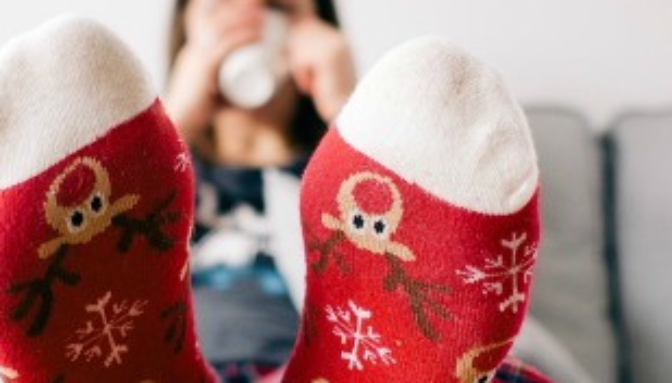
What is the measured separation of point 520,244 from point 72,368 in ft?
0.65

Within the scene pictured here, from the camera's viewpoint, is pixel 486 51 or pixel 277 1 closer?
pixel 277 1

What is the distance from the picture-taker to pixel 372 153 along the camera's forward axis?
539 millimetres

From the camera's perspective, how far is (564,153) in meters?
1.29

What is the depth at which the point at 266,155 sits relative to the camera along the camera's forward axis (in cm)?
123

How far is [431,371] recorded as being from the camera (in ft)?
1.73

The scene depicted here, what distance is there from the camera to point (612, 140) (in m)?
1.35

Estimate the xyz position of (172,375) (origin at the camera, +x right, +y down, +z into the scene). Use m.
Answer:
(-0.07, 0.08, 0.55)

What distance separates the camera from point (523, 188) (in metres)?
0.52

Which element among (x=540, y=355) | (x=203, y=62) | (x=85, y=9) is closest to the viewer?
(x=540, y=355)

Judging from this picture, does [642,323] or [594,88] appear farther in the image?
[594,88]

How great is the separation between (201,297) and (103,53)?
48 cm

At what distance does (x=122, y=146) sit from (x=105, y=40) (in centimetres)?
5

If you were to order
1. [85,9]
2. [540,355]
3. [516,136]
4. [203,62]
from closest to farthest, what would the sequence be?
[516,136]
[540,355]
[203,62]
[85,9]

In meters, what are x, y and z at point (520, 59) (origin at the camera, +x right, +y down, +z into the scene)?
(0.22, -0.16, 1.50)

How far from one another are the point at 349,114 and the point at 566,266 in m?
0.74

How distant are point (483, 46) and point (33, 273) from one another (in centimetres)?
107

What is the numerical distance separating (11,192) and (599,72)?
43.9 inches

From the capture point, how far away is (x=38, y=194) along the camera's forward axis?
495 mm

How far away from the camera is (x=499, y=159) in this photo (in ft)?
1.71

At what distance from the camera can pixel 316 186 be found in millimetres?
558

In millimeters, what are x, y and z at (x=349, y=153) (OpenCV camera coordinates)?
(6, -17, 548)

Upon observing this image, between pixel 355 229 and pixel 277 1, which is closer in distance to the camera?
pixel 355 229
